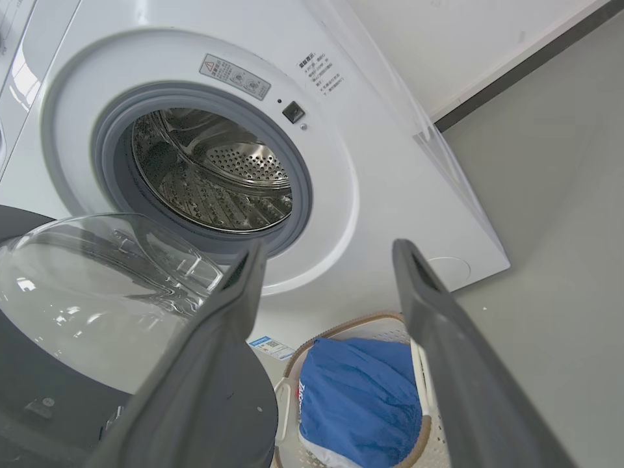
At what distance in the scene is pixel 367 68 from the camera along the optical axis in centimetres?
38.8

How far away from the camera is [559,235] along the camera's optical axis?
1.845 feet

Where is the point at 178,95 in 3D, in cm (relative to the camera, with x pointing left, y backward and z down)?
(17.0, -40.9, -17.7)

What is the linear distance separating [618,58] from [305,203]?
0.81m

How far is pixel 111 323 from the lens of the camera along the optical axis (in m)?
0.31

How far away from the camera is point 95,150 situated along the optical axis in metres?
0.48

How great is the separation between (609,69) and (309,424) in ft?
3.26

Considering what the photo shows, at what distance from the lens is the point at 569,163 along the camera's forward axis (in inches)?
24.71

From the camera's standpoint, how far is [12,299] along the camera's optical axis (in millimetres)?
271

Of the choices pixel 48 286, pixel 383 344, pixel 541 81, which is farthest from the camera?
pixel 541 81

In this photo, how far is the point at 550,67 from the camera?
81.7 centimetres

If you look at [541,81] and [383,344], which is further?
[541,81]

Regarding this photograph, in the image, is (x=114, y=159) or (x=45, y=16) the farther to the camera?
(x=114, y=159)

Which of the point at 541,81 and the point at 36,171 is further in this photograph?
the point at 541,81

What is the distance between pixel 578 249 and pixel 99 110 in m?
0.77

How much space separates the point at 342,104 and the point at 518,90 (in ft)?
2.51

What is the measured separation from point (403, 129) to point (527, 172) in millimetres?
467

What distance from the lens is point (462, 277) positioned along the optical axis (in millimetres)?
584

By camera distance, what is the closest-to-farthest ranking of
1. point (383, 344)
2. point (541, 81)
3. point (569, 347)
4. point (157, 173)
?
point (569, 347) → point (383, 344) → point (157, 173) → point (541, 81)

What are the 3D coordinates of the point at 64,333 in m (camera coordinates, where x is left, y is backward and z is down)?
(0.212, -0.277, 0.085)

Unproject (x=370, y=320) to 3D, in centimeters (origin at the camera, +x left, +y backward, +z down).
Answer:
(-10.4, -57.4, 15.5)

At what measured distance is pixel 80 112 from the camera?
0.43 m

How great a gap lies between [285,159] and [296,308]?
350 millimetres
